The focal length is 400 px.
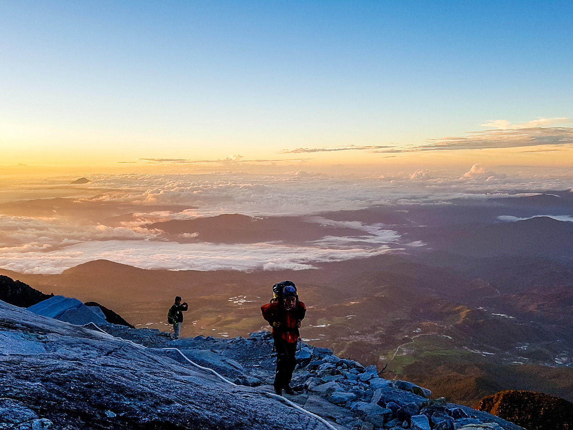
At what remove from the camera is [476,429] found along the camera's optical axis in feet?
28.2

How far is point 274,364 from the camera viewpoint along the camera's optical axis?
16.1 metres

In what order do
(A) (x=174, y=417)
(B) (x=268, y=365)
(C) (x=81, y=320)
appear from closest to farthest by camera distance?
(A) (x=174, y=417) → (B) (x=268, y=365) → (C) (x=81, y=320)

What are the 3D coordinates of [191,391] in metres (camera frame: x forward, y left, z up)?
(7.24, 1.74, -3.23)

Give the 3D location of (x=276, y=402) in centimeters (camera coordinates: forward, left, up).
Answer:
(901, 24, -420)

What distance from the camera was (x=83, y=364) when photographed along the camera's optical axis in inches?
274

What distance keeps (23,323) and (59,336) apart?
1.17 metres

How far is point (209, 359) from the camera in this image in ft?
46.1

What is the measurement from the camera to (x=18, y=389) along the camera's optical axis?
490 cm

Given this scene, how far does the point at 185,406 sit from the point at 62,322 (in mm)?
9617

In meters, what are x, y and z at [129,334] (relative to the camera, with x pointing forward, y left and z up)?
(21.09, 8.45, -6.43)

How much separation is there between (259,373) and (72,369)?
29.3 ft

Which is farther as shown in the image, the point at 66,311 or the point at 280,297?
the point at 66,311

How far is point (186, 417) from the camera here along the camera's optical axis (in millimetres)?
5856

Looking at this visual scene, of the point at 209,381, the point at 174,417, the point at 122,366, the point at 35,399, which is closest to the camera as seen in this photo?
the point at 35,399

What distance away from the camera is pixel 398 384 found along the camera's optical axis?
1176 cm

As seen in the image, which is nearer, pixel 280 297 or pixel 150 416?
pixel 150 416

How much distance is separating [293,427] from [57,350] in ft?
17.7

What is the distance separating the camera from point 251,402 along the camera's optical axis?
315 inches

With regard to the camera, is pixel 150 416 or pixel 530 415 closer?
pixel 150 416

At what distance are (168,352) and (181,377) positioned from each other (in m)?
5.34

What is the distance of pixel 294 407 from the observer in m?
8.94

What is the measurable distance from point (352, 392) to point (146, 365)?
5514 millimetres
